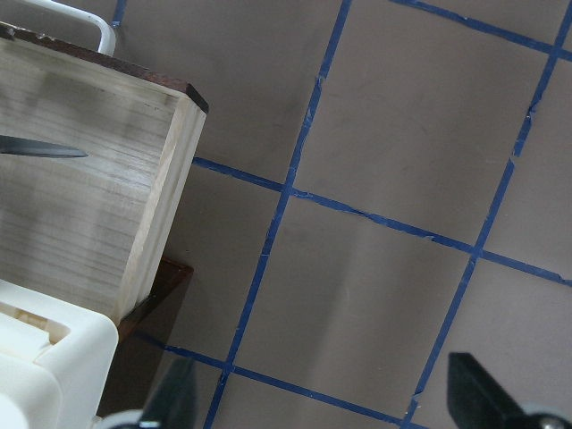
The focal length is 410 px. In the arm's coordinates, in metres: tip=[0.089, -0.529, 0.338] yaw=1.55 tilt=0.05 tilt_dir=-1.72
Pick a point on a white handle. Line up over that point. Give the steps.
White handle: at (105, 48)
Where the gripper would land: (313, 238)
Offset right in the picture ≈ -0.172 m
Offset up in the picture ≈ 0.182 m
Picture right, in the arm's axes = (cos(yaw), sin(yaw)) = (cos(1.55), sin(1.55)) = (0.021, 1.000)
Picture up, in the arm's axes = (-sin(yaw), cos(yaw)) = (-1.000, 0.021)
Move = offset right × picture right + offset up × picture up = -0.172 × (0.021, 1.000) + 0.182 × (-1.000, 0.021) = (-0.186, -0.168) m
Target = tip + move = (0.089, -0.529) + (-0.186, -0.168) = (-0.097, -0.697) m
Distance to move = √((-0.186)² + (-0.168)²) = 0.251 m
Lined up before moving (within 0.02 m)? 0.251 ≥ 0.02, so no
